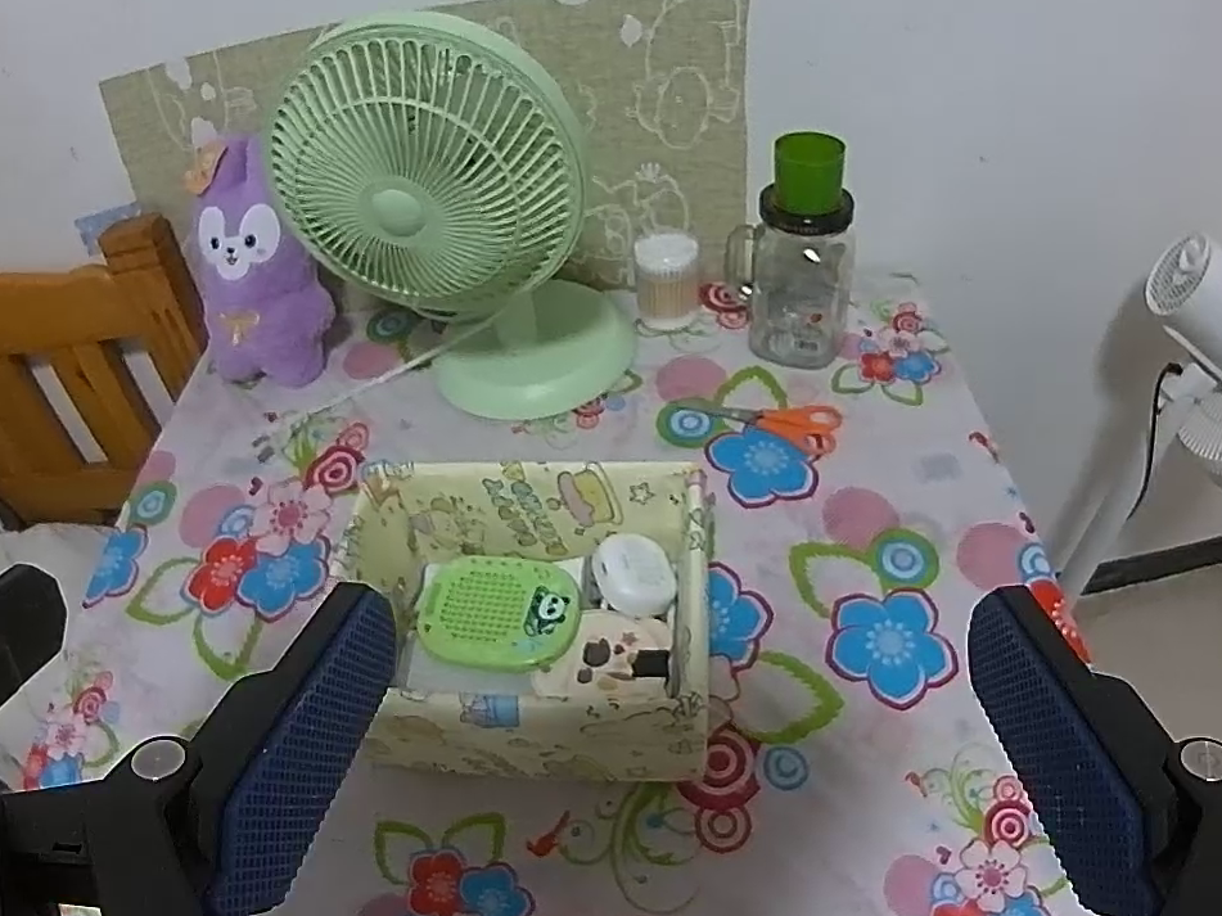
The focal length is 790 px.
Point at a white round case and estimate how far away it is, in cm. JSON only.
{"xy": [632, 572], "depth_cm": 43.7}
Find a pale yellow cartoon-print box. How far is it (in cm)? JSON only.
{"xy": [544, 743], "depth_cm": 35.1}
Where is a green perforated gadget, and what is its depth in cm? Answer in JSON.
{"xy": [499, 613], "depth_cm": 42.1}
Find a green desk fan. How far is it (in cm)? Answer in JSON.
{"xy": [429, 166], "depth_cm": 42.9}
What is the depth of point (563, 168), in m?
0.456
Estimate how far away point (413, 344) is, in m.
0.701
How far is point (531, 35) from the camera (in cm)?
60.0
